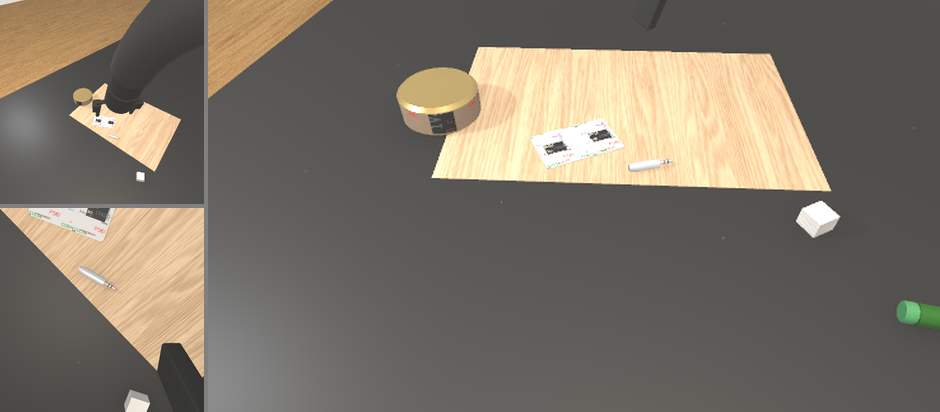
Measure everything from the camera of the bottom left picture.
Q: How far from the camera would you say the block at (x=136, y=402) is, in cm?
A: I'd estimate 28 centimetres.
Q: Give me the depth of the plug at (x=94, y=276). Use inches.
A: I'd say 10 inches.
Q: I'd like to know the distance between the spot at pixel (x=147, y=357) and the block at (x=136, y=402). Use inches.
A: Just about 2 inches.
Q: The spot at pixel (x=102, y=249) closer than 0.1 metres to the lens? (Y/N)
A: N.
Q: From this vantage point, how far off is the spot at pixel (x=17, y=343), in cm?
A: The spot at pixel (x=17, y=343) sits about 29 centimetres away.
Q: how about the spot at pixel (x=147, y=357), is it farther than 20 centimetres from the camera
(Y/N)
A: Y.
